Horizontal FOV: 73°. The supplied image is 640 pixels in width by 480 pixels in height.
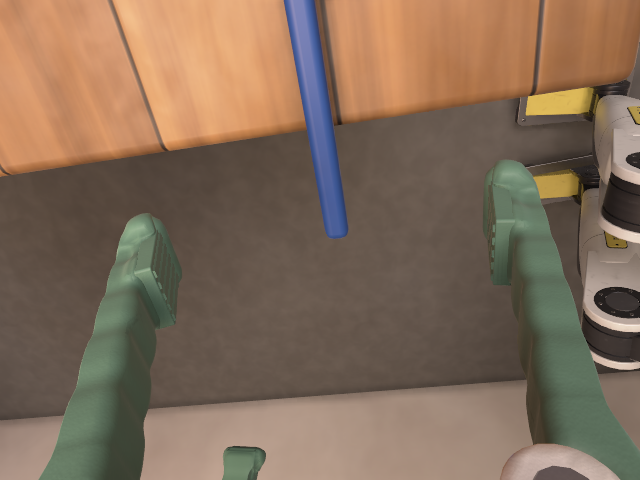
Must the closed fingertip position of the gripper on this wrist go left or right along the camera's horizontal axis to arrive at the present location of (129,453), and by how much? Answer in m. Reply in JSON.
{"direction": "left", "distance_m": 0.045}

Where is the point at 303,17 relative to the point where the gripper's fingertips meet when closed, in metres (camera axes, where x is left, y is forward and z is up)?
(0.009, 0.017, 0.093)

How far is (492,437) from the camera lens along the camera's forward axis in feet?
4.084

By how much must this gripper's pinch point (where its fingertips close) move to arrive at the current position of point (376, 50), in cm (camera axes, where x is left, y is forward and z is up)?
(-2.6, 3.6, 8.6)

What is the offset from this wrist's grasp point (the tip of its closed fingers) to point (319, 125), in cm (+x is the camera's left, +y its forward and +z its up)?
(0.2, 4.2, 5.1)

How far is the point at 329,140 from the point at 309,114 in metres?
0.017

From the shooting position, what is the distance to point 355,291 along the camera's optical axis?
123.9cm

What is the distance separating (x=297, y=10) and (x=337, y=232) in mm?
115

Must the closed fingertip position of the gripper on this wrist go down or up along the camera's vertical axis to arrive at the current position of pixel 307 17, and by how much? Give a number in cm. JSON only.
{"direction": "up", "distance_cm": 9.3}

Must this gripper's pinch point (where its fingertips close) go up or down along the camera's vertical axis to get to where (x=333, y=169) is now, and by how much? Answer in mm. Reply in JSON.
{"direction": "up", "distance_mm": 30}

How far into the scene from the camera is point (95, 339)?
0.117 m

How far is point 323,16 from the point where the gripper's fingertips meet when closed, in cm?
10.3

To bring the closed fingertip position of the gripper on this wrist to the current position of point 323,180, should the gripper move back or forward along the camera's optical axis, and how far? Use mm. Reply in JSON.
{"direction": "forward", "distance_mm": 57}

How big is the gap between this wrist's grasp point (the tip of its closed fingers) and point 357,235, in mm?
972

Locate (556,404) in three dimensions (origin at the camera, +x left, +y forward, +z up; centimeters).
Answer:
(-4.3, 7.8, -3.0)

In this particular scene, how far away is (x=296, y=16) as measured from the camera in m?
0.194

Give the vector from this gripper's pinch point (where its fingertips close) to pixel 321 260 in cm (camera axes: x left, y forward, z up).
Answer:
(-0.3, 101.2, -6.4)

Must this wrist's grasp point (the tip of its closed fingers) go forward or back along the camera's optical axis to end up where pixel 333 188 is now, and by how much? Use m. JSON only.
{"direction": "forward", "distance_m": 0.059}

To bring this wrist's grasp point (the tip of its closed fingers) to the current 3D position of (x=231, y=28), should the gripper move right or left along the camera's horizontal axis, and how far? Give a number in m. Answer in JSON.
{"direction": "left", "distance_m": 0.044}
